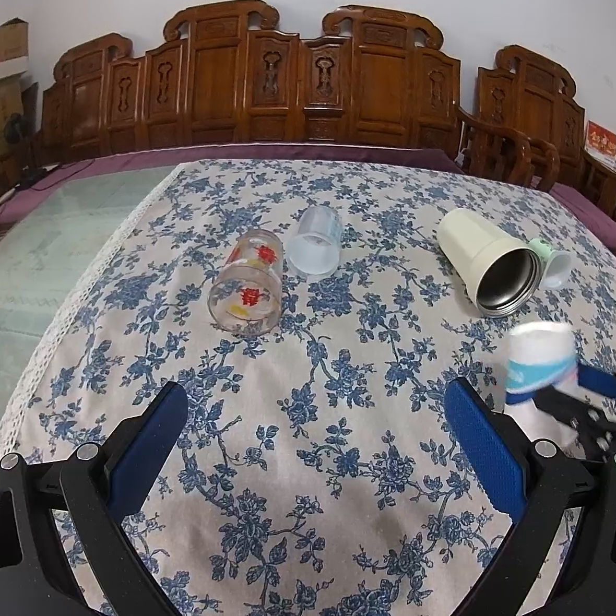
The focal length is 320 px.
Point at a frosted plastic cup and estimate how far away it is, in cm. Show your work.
Position in the image: (312, 251)
Edges: (288, 239), (340, 244)
Size in the image = √((340 - 288)² + (244 - 239)²) = 52 px
Real size ≈ 5.7 cm
Depth = focal length × real size / size in the image = 320 × 5.7 / 52 = 35.1 cm
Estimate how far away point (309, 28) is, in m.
1.03
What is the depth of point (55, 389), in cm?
21.9
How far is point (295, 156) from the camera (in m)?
1.05
